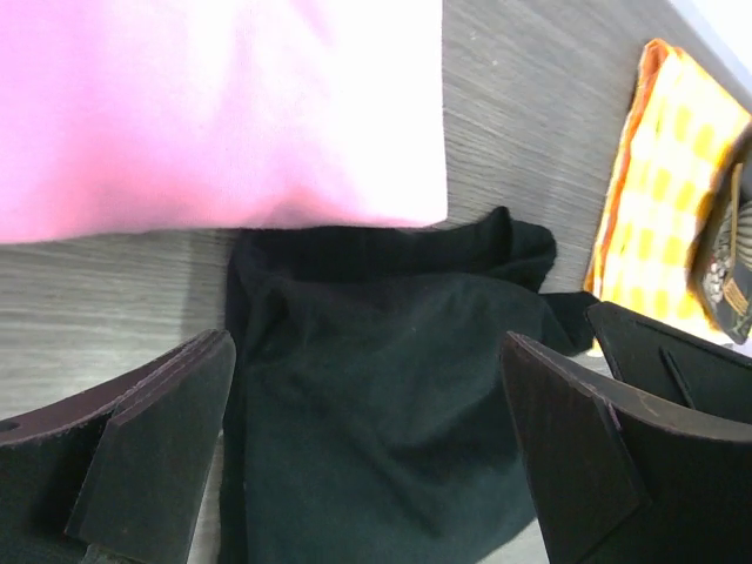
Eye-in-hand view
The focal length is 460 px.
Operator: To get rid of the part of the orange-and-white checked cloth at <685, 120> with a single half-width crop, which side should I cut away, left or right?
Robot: Right
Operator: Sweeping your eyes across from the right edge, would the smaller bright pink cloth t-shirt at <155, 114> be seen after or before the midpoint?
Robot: After
